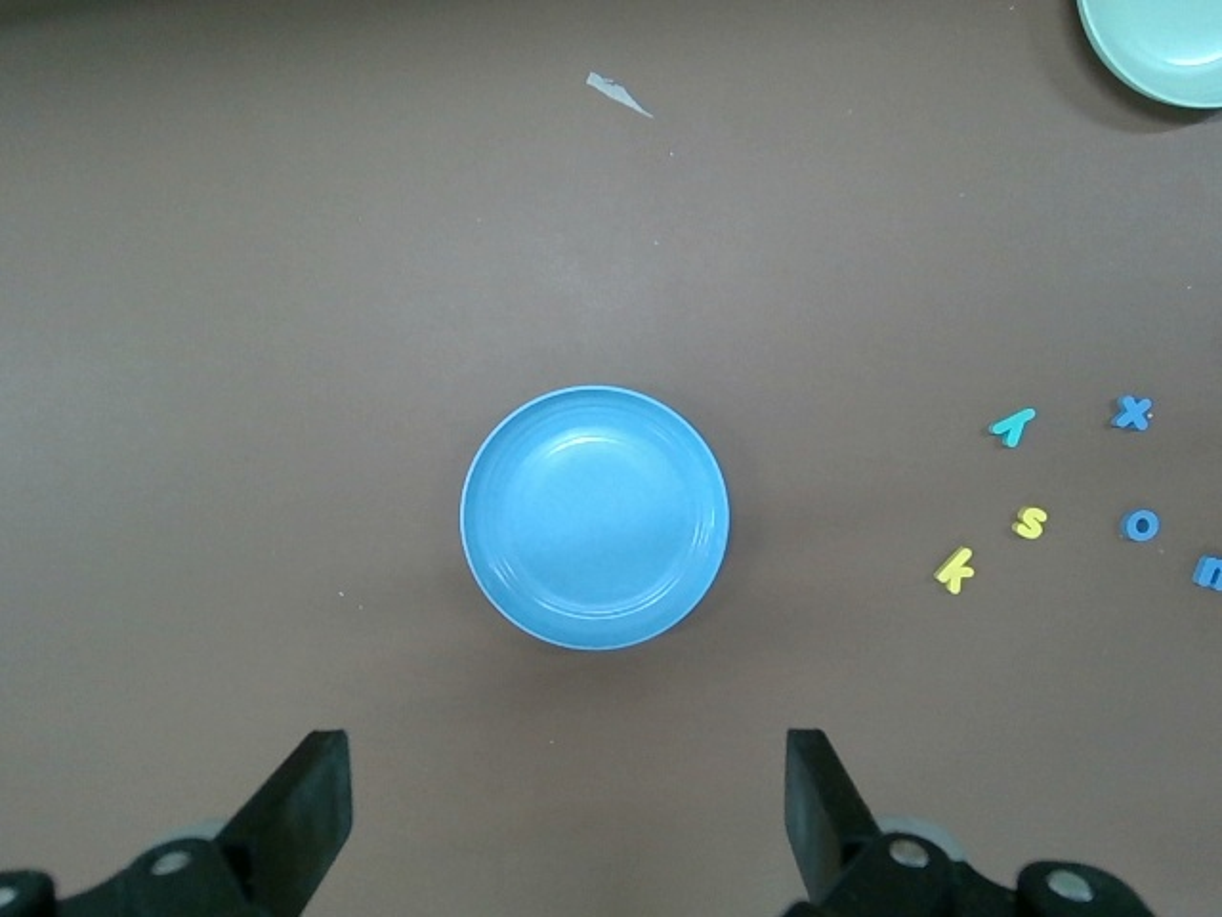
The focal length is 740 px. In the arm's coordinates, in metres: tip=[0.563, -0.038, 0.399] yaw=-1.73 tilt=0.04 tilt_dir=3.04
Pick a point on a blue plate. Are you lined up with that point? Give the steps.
Blue plate: at (594, 518)
Going straight down, the gripper lands at: (602, 481)
Gap right in the picture ≈ -0.007 m
Gap up in the picture ≈ -0.028 m
Picture right, in the arm's axes = (cos(yaw), sin(yaw)) = (cos(-1.73), sin(-1.73)) = (-0.159, -0.987)
Picture up, in the arm's axes = (-sin(yaw), cos(yaw)) = (0.987, -0.159)
Move = gap right × picture right + gap up × picture up = -0.007 × (-0.159, -0.987) + (-0.028) × (0.987, -0.159) = (-0.027, 0.011) m
New position = tip + move = (0.563, -0.038) + (-0.027, 0.011) = (0.536, -0.027) m
Length of the move = √((-0.027)² + 0.011²) = 0.029 m
Lined up (within 0.02 m)? 0.029 ≥ 0.02, so no
